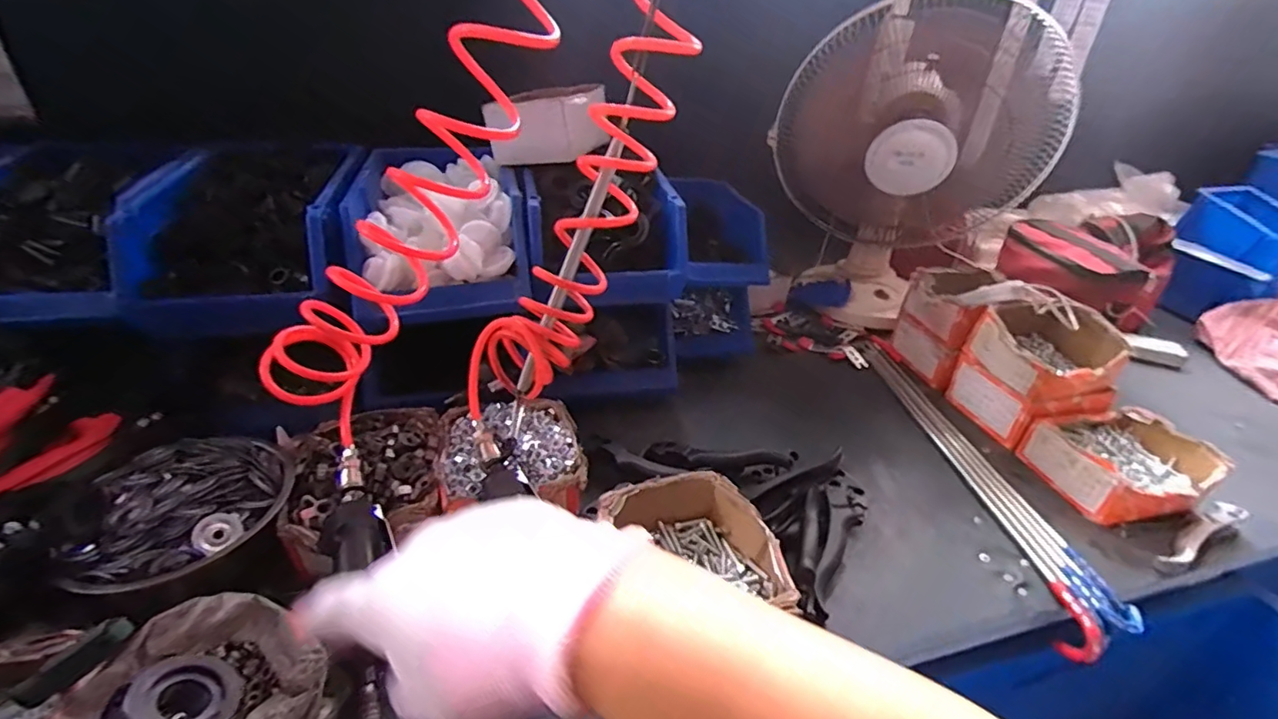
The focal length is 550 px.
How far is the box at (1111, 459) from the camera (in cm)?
68.3
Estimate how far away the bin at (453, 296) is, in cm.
70.5
